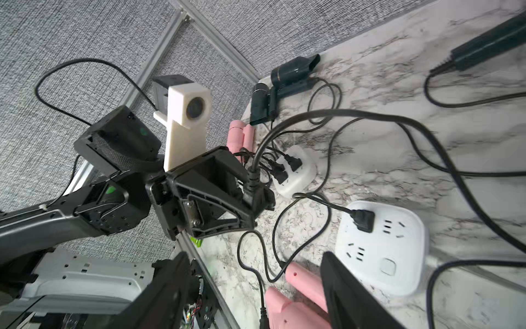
Input: Which is the shorter object by length in real life, the white socket block @ (382,256) or the black plug @ (362,216)?
[A] the white socket block
[B] the black plug
Output: B
Input: How far should the black plug @ (362,216) move left/right, up/down and forward/back, in the camera's frame, to reach where the white socket block @ (382,256) is?
[A] right by 2 centimeters, then down by 4 centimeters, then back by 2 centimeters
[B] right by 2 centimeters, then up by 4 centimeters, then back by 2 centimeters
Output: A
